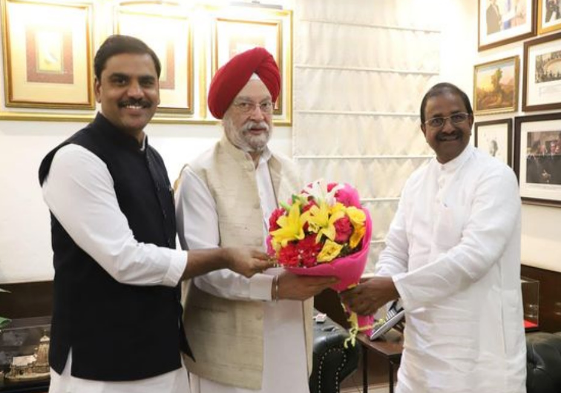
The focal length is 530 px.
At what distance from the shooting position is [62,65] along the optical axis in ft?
9.60

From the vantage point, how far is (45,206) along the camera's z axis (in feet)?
9.72

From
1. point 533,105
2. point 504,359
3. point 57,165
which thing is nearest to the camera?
point 57,165

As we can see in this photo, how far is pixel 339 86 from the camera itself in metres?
3.46

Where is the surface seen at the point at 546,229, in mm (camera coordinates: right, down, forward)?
(1592, 196, 3186)

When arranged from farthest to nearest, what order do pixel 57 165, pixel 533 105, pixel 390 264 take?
pixel 533 105
pixel 390 264
pixel 57 165

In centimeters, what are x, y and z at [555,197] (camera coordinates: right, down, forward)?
(159, 1, 308)

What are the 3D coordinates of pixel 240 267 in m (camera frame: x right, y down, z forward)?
(-0.11, 0.20, 1.51)

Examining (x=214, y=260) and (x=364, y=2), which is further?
(x=364, y=2)

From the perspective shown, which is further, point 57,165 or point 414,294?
point 414,294

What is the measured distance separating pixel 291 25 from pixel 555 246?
2067 mm

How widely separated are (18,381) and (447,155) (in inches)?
88.5

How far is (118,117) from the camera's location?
152 cm

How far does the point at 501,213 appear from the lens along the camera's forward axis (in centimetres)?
174

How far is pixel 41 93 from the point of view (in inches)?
114

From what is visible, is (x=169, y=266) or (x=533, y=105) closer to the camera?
(x=169, y=266)

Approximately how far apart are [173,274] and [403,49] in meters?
2.70

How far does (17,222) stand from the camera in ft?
9.53

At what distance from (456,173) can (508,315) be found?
1.65 feet

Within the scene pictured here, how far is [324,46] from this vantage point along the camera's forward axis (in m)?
3.41

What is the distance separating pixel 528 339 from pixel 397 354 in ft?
1.93

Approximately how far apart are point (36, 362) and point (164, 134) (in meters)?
1.39

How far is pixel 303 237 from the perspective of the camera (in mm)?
1399
